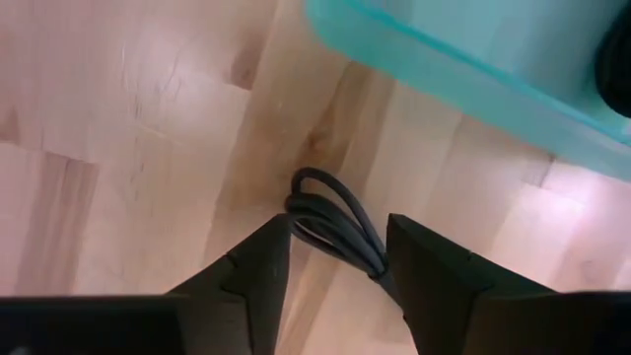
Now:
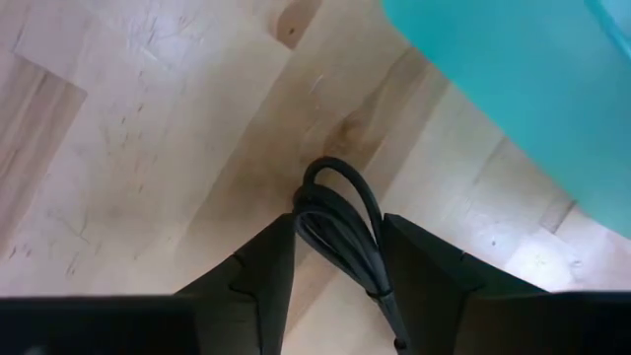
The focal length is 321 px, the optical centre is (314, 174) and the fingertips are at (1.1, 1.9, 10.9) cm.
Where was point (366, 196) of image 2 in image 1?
[347, 198]
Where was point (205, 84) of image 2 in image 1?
[187, 135]
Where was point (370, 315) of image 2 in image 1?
[379, 298]
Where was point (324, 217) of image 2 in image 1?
[316, 221]
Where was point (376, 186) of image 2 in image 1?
[354, 184]
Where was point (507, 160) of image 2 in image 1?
[473, 132]
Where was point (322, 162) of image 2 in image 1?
[301, 173]
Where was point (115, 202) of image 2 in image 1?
[142, 245]
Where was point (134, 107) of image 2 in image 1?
[137, 168]
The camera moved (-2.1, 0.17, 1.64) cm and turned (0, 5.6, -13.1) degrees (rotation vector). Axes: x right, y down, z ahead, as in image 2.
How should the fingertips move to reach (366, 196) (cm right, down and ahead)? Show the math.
Match in image 1: (347, 198)
Lens distortion: small
With the camera's turn undone = (347, 198) rotated by (0, -5.6, 13.1) degrees = (310, 201)
Shift in x = 310 - 366 = -56 px
Pixels from centre = 310 - 314 = -4 px
Depth = (focal length * move right - pixels from centre * move ahead) / shift = (321 * (-2.1) - (-4) * 1.64) / (-56) = (-674.1 - (-6.56)) / (-56) = -667.54 / (-56) = 11.9 cm
Right of the camera = (x - centre x) * depth / focal length = (366 - 314) * 11.9 / 321 = 1.9 cm
Down from the camera = (y - centre y) * depth / focal length = (196 - 174) * 11.9 / 321 = 0.8 cm
From the fingertips = (right, down, depth) - fingertips = (1.9, 0.8, 11.9) - (1.1, 1.9, 10.9) = (0.8, -1.1, 1.0) cm
Between the fingers? maybe
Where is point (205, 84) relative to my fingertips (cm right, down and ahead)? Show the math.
Match in image 1: (187, 135)
Lens distortion: small
With the camera's turn undone = (187, 135) rotated by (0, -5.6, 13.1) degrees = (162, 101)
Shift in x = 162 - 205 = -43 px
Pixels from centre = 162 - 314 = -152 px
Depth = (focal length * move right - pixels from centre * move ahead) / shift = (321 * (-2.1) - (-152) * 1.64) / (-43) = (-674.1 - (-249.28)) / (-43) = -424.82 / (-43) = 9.9 cm
Right of the camera = (x - centre x) * depth / focal length = (205 - 314) * 9.9 / 321 = -3.4 cm
Down from the camera = (y - centre y) * depth / focal length = (84 - 174) * 9.9 / 321 = -2.8 cm
From the fingertips = (right, down, depth) - fingertips = (-3.4, -2.8, 9.9) - (1.1, 1.9, 10.9) = (-4.5, -4.7, -1.0) cm
Between the fingers? no
